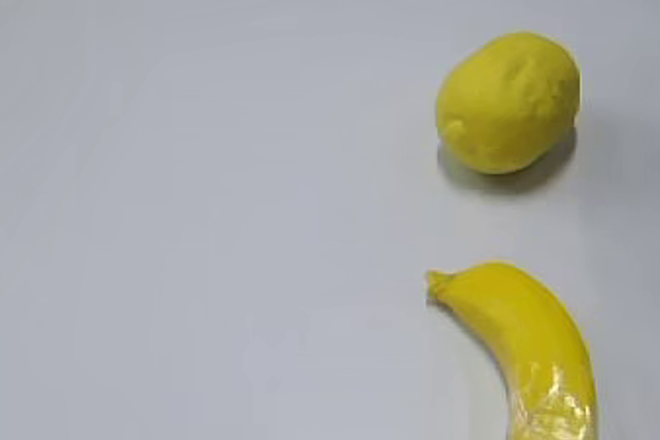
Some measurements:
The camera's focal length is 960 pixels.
- the lemon, width
- 7.4 cm
- What distance is there between the lemon @ [506, 104] and the table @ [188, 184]?
- 16.1 cm
